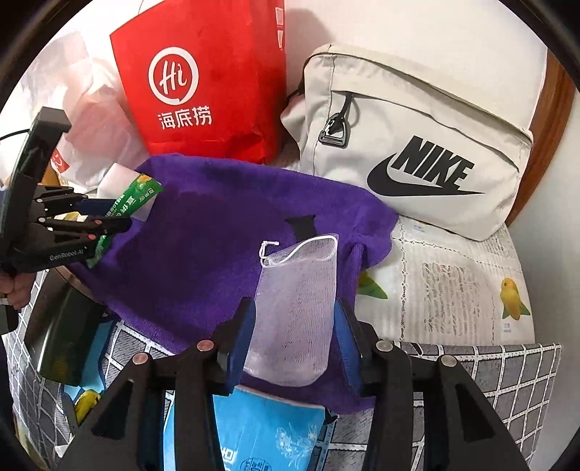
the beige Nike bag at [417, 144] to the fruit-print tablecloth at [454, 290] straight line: 6.2 inches
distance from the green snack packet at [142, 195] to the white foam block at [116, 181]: 2.3 inches
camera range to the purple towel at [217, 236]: 9.1 inches
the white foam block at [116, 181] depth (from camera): 7.9 inches
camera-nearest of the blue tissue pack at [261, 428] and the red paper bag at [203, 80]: the blue tissue pack
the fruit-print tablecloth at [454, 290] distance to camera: 7.6 inches
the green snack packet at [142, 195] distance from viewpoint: 7.7 inches
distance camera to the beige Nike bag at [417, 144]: 7.3 inches
